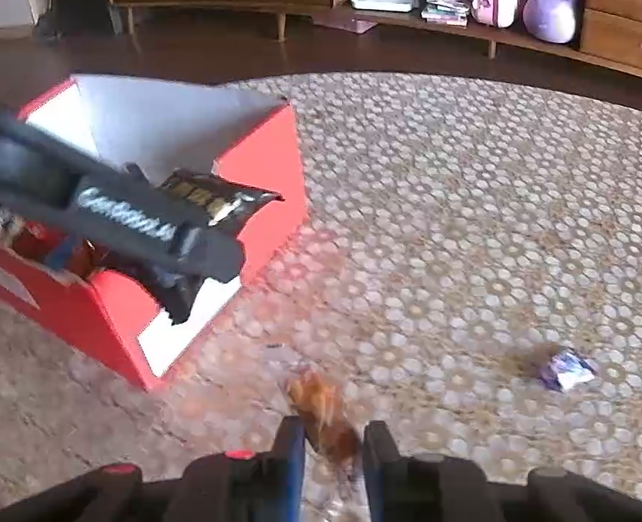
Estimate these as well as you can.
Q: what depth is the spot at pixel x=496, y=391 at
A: 33.4 cm.
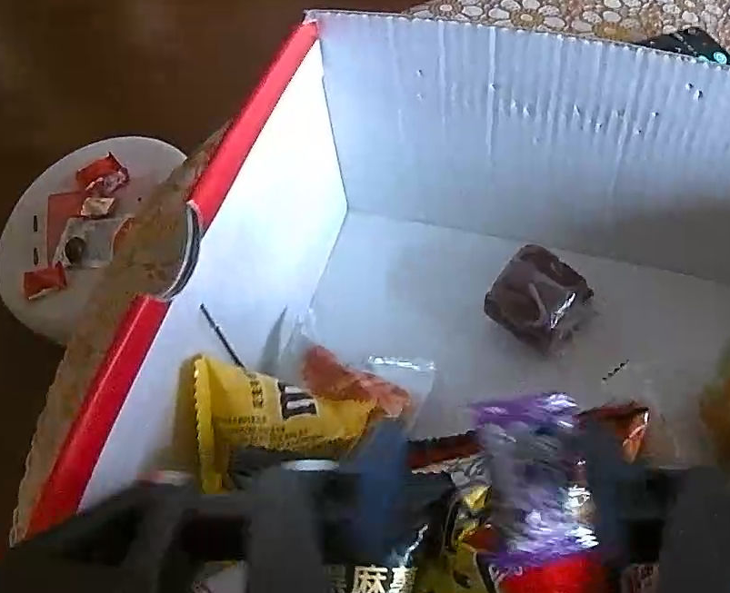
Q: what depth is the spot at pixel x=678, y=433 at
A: 22.8 cm.
